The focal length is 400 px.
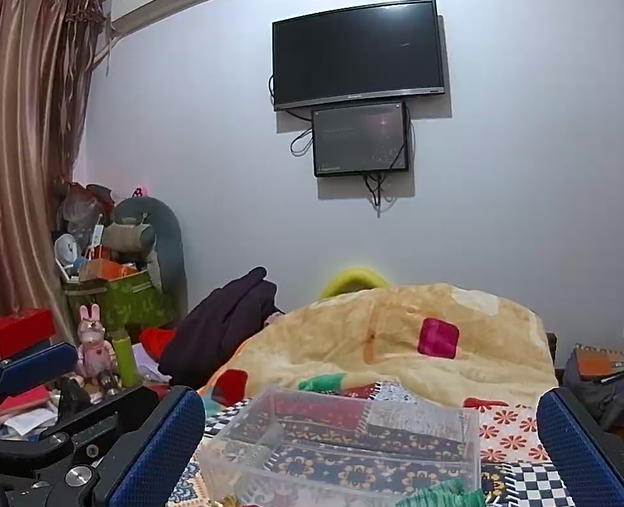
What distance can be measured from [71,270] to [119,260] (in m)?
0.275

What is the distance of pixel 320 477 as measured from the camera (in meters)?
0.395

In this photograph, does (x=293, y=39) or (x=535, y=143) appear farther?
(x=293, y=39)

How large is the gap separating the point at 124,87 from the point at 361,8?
1409 mm

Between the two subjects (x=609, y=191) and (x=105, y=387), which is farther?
(x=609, y=191)

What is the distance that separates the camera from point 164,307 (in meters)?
1.886

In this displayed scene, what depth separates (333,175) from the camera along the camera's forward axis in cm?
162.8

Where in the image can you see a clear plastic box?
(348, 451)

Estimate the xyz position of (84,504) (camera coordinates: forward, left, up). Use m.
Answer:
(0.059, 0.049, -0.048)

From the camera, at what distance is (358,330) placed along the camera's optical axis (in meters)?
0.868

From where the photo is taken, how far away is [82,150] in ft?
7.029

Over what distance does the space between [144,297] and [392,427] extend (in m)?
1.617

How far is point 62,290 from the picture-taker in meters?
1.715

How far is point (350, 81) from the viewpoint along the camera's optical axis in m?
1.525

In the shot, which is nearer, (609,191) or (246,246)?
(609,191)

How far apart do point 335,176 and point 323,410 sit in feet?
4.250

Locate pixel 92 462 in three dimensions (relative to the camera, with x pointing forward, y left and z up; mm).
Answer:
(105, 76, -67)

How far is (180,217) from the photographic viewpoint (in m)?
1.983
